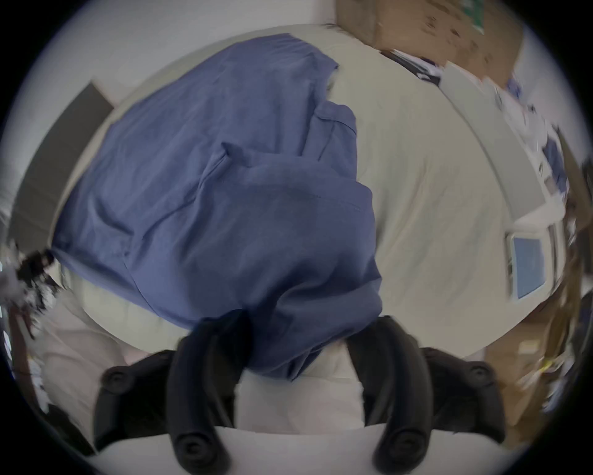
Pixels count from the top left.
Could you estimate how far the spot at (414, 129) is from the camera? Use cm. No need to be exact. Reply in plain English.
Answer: It's 14 centimetres away.
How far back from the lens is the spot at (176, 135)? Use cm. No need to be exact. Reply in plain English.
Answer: About 17 centimetres from the camera.
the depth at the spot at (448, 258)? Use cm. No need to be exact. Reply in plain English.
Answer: 11 centimetres from the camera.
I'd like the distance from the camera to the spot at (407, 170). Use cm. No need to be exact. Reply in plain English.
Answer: 12 centimetres or so.
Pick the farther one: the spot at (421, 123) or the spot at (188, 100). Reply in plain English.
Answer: The spot at (188, 100).
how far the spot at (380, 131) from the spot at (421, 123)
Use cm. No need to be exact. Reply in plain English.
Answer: roughly 7 centimetres
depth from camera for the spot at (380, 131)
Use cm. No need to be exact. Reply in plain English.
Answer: It's roughly 14 centimetres from the lens.
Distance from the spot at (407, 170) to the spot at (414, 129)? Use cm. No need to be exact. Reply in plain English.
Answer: I get 7 centimetres.
